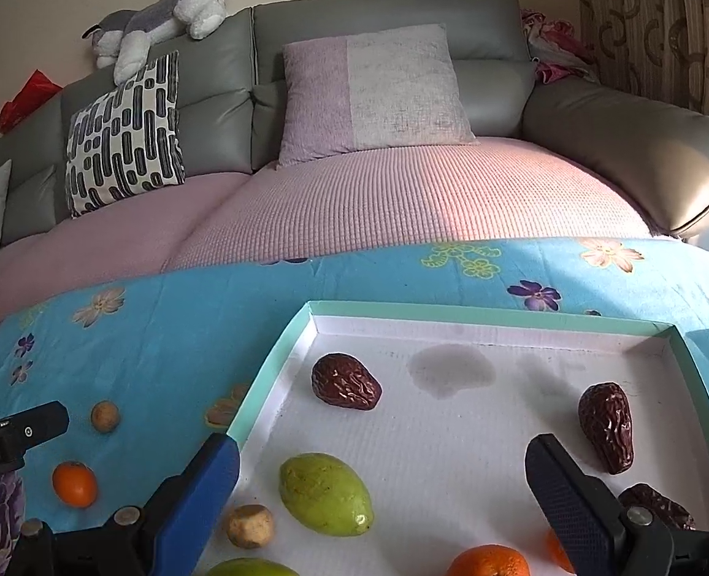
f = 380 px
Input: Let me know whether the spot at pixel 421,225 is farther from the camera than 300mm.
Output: Yes
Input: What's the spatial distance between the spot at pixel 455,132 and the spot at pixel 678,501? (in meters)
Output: roughly 0.719m
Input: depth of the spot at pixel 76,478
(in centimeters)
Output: It's about 17.8cm away.
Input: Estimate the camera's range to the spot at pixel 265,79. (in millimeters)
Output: About 951mm from the camera.
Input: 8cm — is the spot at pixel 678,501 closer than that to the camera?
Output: No
